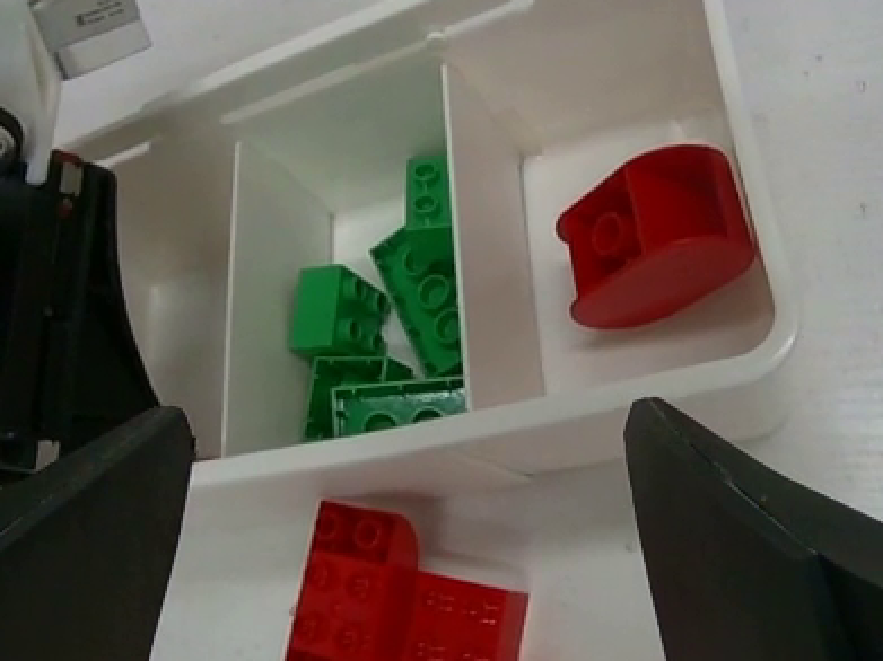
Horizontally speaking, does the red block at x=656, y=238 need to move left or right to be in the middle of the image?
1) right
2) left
2
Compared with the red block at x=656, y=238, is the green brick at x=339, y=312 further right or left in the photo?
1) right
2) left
2
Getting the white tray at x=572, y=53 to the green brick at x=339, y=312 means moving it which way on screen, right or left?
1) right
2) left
2
